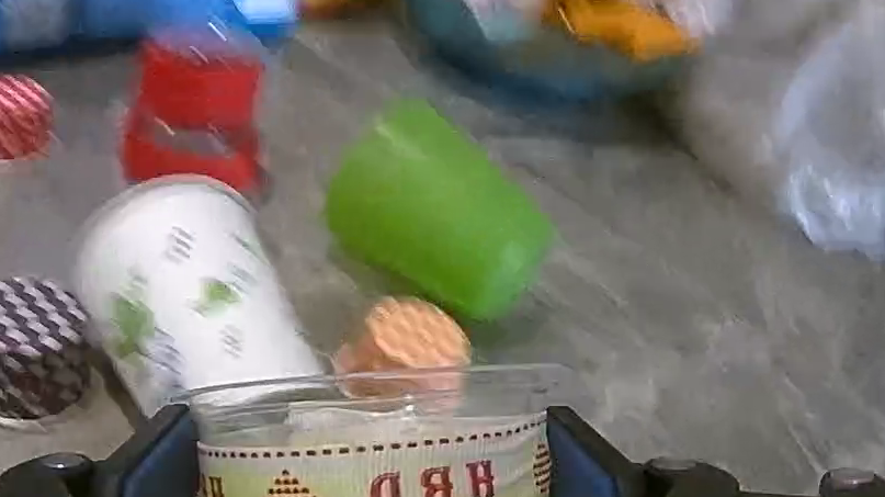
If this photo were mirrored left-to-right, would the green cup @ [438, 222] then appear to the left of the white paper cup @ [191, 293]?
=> yes
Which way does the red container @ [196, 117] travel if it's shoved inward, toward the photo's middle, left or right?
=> right
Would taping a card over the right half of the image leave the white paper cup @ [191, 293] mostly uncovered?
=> yes
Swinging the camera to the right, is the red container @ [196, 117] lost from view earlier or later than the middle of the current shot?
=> earlier
